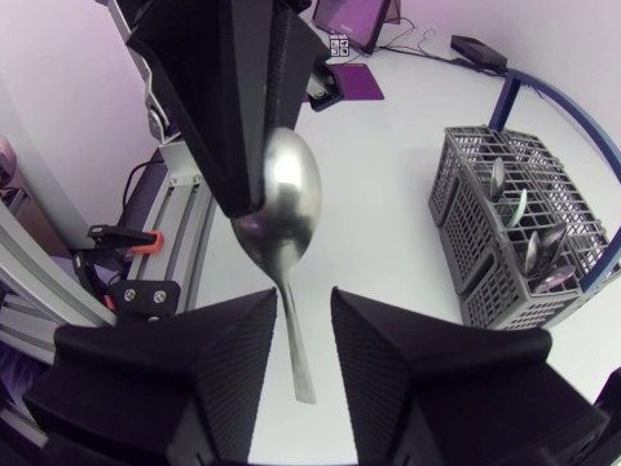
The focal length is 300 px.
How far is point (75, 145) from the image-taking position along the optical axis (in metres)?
1.017

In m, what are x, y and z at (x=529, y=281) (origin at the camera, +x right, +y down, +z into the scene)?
(0.161, 0.038, 0.170)

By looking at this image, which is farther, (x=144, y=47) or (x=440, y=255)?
(x=440, y=255)

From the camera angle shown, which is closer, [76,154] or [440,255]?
[440,255]

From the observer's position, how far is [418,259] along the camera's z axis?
331 millimetres

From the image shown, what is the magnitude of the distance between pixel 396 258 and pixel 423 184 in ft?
0.467

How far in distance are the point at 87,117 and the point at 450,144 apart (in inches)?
60.84

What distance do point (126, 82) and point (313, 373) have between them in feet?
5.901

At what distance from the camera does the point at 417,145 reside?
1.549 feet

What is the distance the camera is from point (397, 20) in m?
1.160

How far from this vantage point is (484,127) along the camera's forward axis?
291 millimetres

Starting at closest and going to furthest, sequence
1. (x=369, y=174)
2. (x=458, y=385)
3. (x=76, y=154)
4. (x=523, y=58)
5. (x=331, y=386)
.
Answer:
(x=458, y=385) < (x=331, y=386) < (x=369, y=174) < (x=523, y=58) < (x=76, y=154)

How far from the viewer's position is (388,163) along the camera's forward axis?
44.4 centimetres

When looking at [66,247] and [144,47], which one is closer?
[144,47]

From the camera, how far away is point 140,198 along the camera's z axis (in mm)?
1527

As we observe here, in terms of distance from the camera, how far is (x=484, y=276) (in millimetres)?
250

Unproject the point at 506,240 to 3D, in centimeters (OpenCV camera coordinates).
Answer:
(15.2, 0.7, 19.3)

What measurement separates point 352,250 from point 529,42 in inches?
37.80

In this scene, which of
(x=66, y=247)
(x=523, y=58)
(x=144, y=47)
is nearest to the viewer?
(x=144, y=47)

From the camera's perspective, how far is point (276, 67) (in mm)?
82

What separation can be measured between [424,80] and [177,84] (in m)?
0.765

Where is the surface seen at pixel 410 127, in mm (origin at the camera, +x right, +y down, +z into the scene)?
(191, -198, 510)

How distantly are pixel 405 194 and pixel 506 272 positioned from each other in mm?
220
